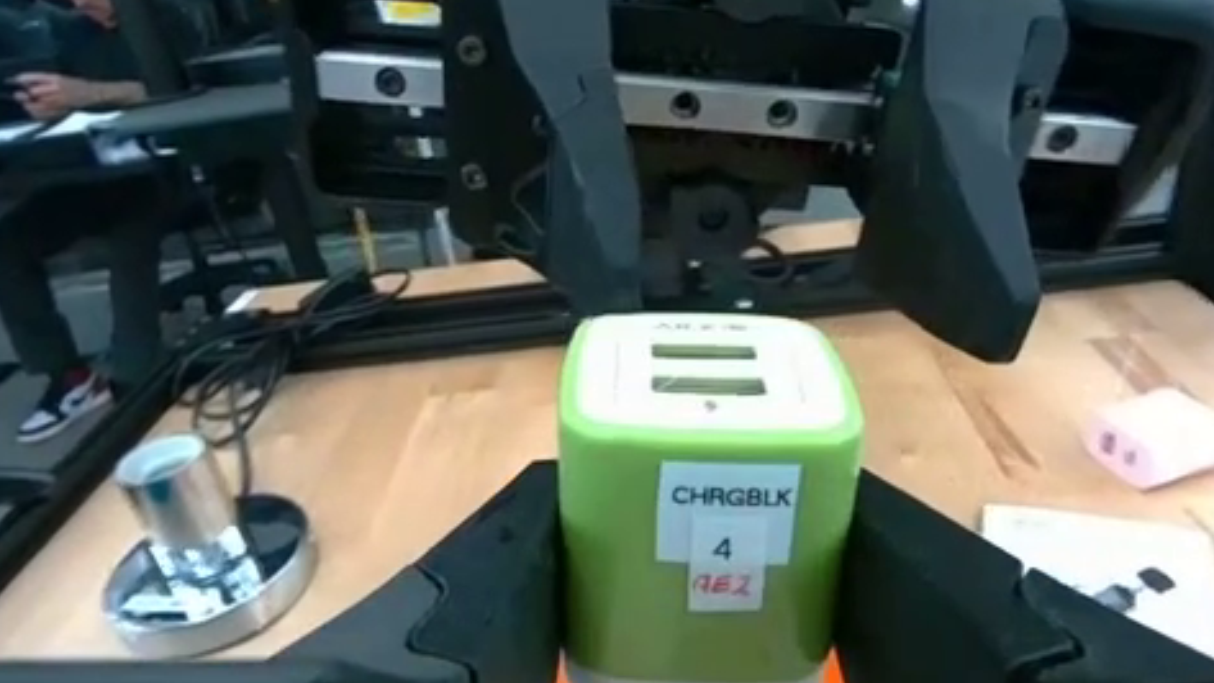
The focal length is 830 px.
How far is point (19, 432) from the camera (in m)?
2.336
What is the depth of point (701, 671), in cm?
9.3
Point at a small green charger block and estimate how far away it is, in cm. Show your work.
Location: (707, 406)
Edge pixels: (560, 516), (850, 516)
Apparent size = 850 - 560 = 290 px
Physical size ≈ 3.1 cm
Depth = focal length · physical size / apparent size = 830 · 3.1 / 290 = 8.9 cm
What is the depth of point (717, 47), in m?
0.174
